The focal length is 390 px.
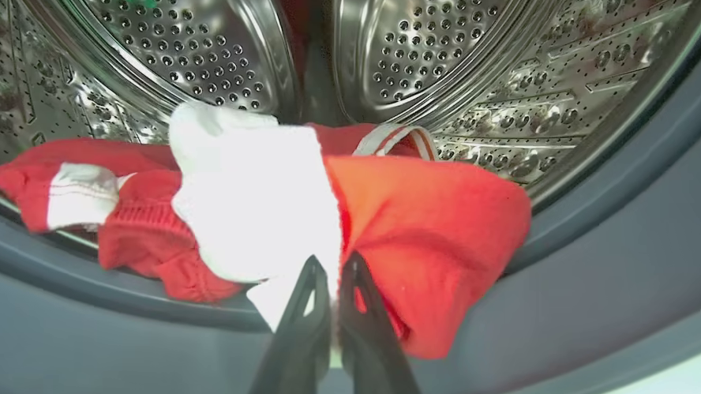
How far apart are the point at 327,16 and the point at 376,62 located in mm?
72

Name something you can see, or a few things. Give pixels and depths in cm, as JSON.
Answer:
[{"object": "grey gasket", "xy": [631, 298], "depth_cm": 12.8}]

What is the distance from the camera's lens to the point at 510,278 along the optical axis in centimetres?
16.4

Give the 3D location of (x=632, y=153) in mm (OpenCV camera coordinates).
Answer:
(106, -16, 144)

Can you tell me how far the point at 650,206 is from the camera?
133mm

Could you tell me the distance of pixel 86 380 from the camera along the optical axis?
0.134 metres

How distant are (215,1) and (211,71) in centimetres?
7.5

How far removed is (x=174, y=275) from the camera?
163mm

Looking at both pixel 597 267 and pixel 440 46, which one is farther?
pixel 440 46

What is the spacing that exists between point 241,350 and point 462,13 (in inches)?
14.36

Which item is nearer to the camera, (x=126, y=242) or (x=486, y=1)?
(x=126, y=242)

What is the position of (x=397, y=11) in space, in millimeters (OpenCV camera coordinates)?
(46, -183, 379)

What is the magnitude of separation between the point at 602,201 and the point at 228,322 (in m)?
0.167

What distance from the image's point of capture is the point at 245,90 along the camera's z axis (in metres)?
0.446

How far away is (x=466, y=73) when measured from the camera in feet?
1.398

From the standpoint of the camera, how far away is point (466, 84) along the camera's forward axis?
1.395 ft

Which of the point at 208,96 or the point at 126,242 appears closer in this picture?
the point at 126,242

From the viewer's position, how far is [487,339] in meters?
0.156
